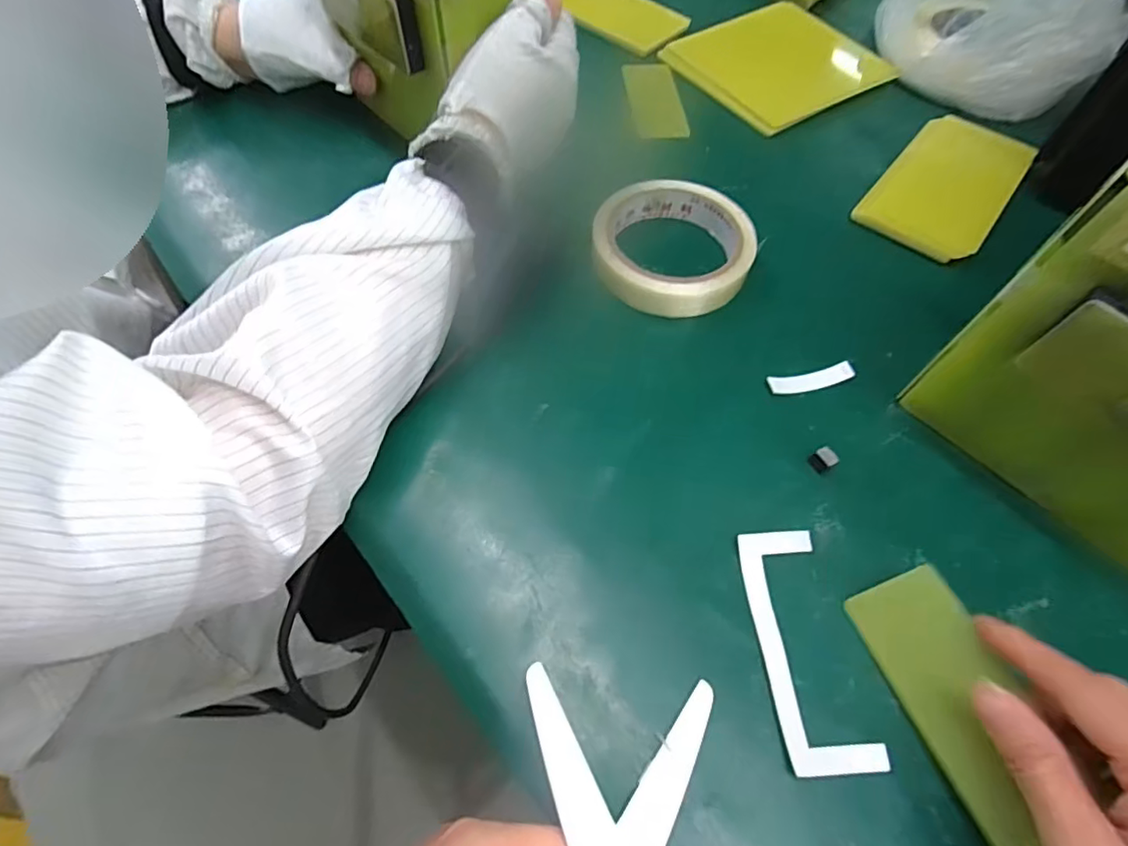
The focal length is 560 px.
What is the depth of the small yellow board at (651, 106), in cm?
45.0
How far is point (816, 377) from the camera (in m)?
0.311
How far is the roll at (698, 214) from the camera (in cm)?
34.9
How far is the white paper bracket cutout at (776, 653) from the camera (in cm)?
24.4
